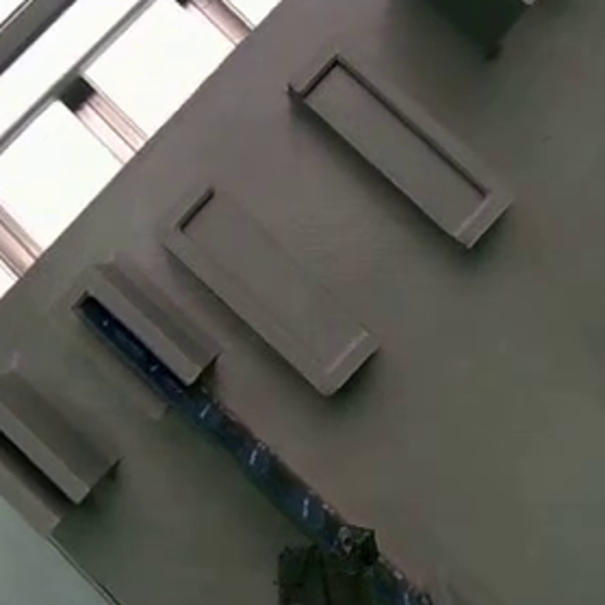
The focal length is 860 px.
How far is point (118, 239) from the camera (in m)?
0.214
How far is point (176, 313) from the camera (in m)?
0.211
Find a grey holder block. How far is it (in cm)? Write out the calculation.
Pixel: (430, 165)
Edges: (314, 63), (493, 222)
Apparent size = √((493 − 314)² + (222 − 63)²) = 239 px
Physical size ≈ 5.6 cm
Distance from the camera = focal length × physical size / apparent size = 860 × 5.6 / 239 = 20.2 cm
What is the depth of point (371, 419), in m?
0.210
